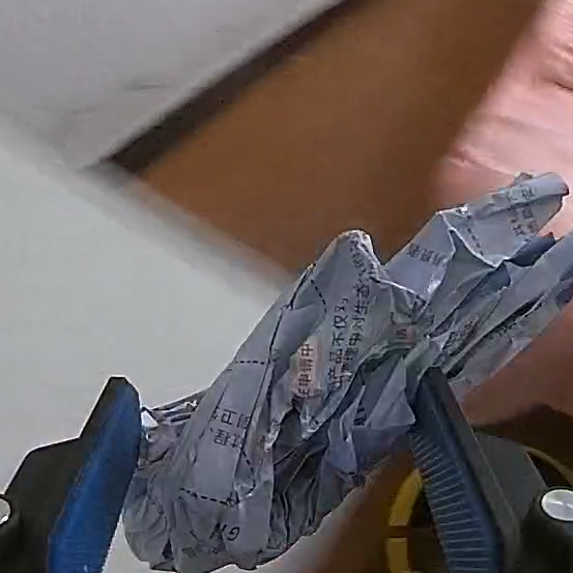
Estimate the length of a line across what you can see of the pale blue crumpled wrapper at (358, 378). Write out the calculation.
Real size ≈ 3.8 cm
Endpoints: (284, 292), (408, 436)
Size in the image = √((408 − 284)² + (436 − 292)²) = 190 px
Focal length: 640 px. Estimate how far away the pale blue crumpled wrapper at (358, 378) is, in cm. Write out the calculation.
Depth = focal length × real size / size in the image = 640 × 3.8 / 190 = 12.8 cm
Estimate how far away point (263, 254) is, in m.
1.09
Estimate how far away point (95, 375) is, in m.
0.21
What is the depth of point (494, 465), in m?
0.09
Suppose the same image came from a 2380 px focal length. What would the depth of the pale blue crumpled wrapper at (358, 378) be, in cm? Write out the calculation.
Depth = focal length × real size / size in the image = 2380 × 3.8 / 190 = 47.6 cm
